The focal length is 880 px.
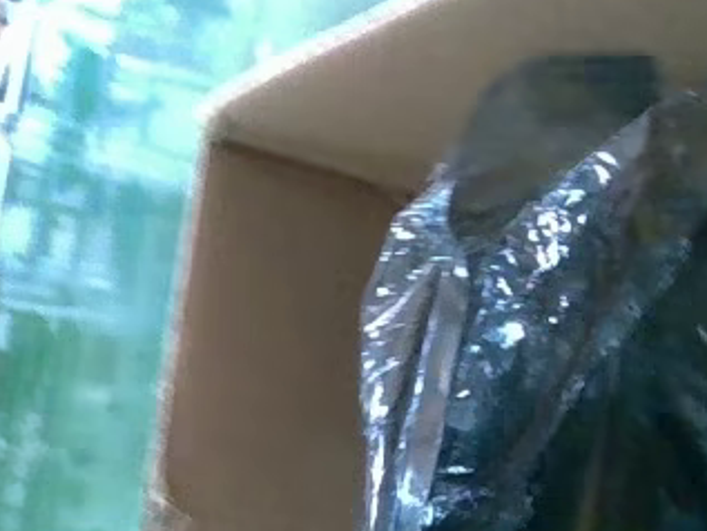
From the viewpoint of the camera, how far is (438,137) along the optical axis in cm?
21.7

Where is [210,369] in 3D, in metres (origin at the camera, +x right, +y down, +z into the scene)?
(-0.039, 0.028, 0.236)

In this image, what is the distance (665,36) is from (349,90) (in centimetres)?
7.2

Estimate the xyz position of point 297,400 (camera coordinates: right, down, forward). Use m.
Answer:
(-0.016, 0.039, 0.251)

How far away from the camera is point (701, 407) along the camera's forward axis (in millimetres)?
245

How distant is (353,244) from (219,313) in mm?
48

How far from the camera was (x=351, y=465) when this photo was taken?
10.21 inches

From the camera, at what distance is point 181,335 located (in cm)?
23.3

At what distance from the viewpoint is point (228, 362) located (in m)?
0.24

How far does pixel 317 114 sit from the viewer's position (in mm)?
217

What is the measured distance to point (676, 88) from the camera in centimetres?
16.6

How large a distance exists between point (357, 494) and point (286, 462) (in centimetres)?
2.7

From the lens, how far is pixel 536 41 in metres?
0.16

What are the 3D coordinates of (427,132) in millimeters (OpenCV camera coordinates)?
(18, -32, 215)

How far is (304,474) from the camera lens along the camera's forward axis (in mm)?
251

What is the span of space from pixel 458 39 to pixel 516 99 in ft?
0.06

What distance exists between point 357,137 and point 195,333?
0.222 ft
